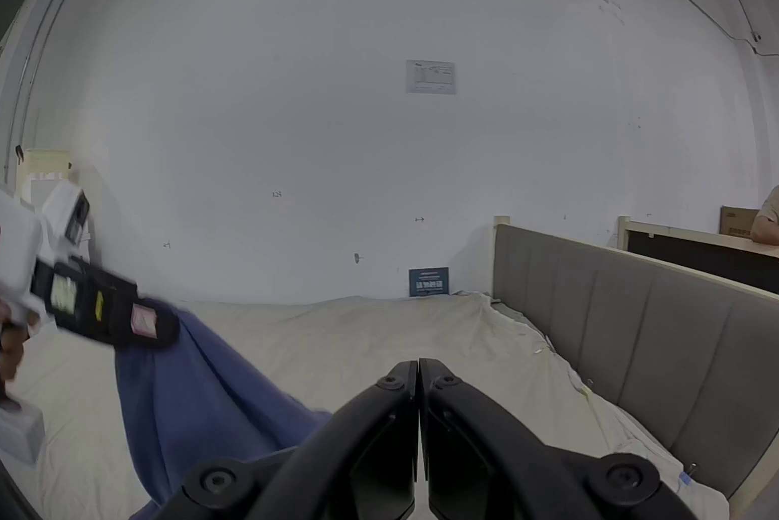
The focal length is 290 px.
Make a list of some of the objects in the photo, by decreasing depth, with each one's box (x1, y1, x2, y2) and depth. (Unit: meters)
- dark rectangular sign: [409, 267, 449, 297], 1.248 m
- white paper notice: [406, 60, 456, 94], 1.126 m

